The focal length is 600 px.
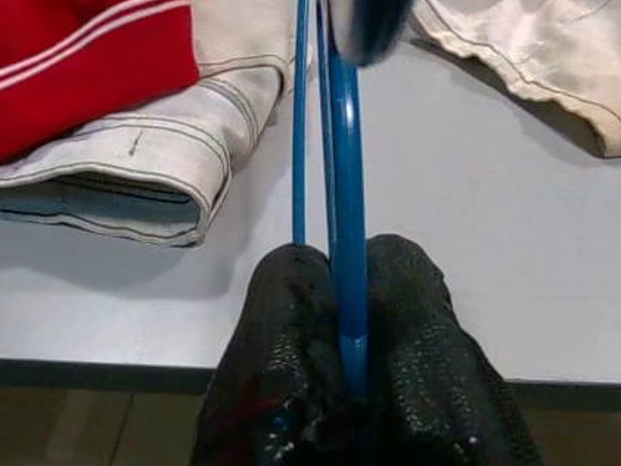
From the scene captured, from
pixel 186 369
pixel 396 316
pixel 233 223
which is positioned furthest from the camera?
pixel 233 223

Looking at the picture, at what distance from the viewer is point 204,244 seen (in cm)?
25.6

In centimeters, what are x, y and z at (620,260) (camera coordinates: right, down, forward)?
(12.6, 1.1, 24.7)

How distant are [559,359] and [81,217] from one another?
0.200m

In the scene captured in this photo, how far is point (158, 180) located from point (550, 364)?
15.6cm

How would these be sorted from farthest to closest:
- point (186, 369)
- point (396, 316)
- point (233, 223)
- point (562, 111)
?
point (562, 111) > point (233, 223) > point (186, 369) > point (396, 316)

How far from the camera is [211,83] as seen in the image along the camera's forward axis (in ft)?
0.930

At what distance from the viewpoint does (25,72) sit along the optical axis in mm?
251

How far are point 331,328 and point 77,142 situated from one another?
20.6cm

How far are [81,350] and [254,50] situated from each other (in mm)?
179

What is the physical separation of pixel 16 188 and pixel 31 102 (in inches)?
1.67

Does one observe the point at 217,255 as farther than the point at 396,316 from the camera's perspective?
Yes

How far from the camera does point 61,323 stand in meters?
0.223

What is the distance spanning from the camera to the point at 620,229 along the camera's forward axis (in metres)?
0.262

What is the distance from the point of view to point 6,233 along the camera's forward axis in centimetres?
26.0

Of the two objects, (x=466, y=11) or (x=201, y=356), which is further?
(x=466, y=11)

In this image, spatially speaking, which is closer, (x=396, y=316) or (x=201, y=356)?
(x=396, y=316)

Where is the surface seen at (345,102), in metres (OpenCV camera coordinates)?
(0.005, -0.017, 0.077)

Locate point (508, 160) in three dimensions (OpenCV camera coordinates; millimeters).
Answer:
(100, -37, 304)

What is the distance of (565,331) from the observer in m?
0.219

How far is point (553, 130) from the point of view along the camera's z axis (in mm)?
326

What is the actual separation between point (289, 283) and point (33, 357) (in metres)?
0.170

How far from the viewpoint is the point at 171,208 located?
0.837ft
